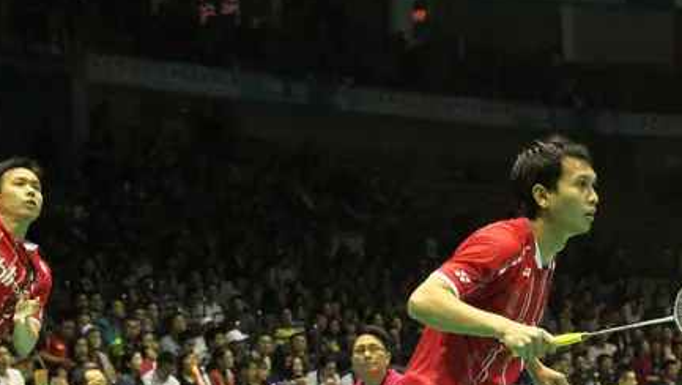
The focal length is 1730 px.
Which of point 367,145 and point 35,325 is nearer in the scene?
point 35,325

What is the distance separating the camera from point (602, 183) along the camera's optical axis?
3498 cm

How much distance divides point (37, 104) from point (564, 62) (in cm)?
1382

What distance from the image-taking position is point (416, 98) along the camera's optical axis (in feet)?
100

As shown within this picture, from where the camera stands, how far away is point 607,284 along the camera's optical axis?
29.7 meters

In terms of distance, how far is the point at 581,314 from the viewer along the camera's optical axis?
26.5 meters

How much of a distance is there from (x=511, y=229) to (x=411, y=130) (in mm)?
27808

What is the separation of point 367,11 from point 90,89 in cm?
820

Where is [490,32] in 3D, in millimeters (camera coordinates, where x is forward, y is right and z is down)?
(35941, 3082, -3297)

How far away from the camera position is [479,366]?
5.19 m

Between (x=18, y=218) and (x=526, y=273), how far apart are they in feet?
7.52

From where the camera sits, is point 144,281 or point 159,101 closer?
point 144,281

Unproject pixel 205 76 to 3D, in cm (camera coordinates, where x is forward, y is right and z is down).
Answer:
(2684, -210, -180)

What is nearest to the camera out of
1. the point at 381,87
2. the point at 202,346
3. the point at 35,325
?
the point at 35,325

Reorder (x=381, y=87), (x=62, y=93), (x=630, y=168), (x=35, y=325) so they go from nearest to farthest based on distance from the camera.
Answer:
(x=35, y=325) → (x=62, y=93) → (x=381, y=87) → (x=630, y=168)

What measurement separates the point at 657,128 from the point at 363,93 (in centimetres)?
732

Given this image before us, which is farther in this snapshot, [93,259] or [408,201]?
[408,201]

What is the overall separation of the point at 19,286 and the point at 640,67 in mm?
31149

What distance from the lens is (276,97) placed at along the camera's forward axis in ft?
91.5

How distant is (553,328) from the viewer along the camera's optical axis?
2587 centimetres

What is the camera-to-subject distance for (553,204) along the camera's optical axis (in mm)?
5204

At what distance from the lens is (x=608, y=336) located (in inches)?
1016

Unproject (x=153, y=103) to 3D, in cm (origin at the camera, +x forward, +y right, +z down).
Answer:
(2834, -308, -146)
